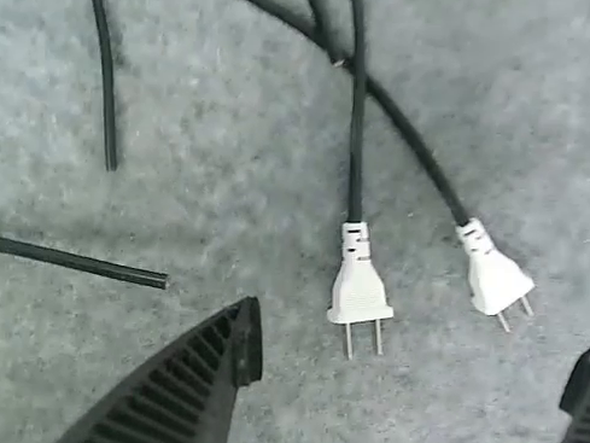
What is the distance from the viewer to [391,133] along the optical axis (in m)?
0.215

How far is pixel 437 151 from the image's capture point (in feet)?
0.724

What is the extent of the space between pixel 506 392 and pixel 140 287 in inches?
6.51

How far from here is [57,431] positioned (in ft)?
0.653

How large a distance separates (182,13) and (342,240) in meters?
0.101

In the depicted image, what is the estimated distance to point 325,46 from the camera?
203 mm

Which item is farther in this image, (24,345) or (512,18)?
(512,18)

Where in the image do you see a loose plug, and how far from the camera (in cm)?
[360, 290], 21.2 cm

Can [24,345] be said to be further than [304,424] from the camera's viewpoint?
No

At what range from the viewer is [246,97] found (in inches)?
7.88

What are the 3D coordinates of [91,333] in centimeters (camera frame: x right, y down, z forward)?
(-7.3, 4.0, 19.7)

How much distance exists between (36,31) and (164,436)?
149 mm

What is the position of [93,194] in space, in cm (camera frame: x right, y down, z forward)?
(-7.0, -0.9, 19.2)

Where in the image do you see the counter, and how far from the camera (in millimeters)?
(586, 85), 234 millimeters

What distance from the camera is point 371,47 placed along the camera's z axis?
8.25 inches

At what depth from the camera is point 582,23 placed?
231 mm

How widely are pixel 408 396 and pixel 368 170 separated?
98 millimetres

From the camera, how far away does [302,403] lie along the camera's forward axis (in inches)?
8.64
